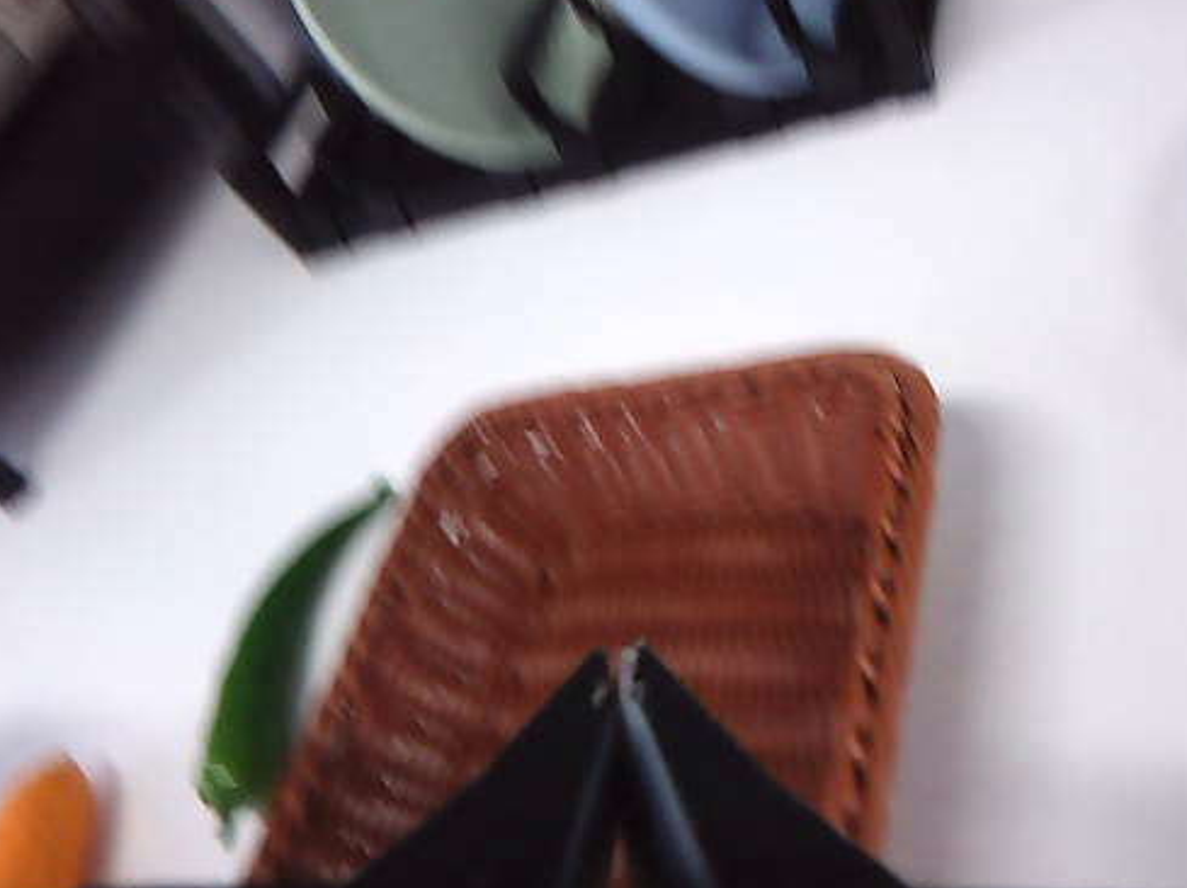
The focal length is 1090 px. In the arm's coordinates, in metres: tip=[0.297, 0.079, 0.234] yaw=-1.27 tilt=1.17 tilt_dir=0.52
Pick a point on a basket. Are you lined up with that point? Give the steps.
Basket: at (676, 520)
Where the gripper would land, going straight down: below the image
Error right in the image ≈ -0.071 m
Error up in the image ≈ 0.201 m
Image right, in the arm's axes = (cos(yaw), sin(yaw)) = (cos(-1.27), sin(-1.27)) = (0.296, -0.955)
Image up, in the arm's axes = (-sin(yaw), cos(yaw)) = (0.955, 0.296)
Move = error right × image right + error up × image up = -0.071 × (0.296, -0.955) + 0.201 × (0.955, 0.296) = (0.171, 0.127) m
Target = tip + move = (0.297, 0.079) + (0.171, 0.127) = (0.468, 0.206) m
Distance to move = √(0.171² + 0.127²) = 0.213 m
Lined up (within 0.02 m)? 0.213 ≥ 0.02, so no
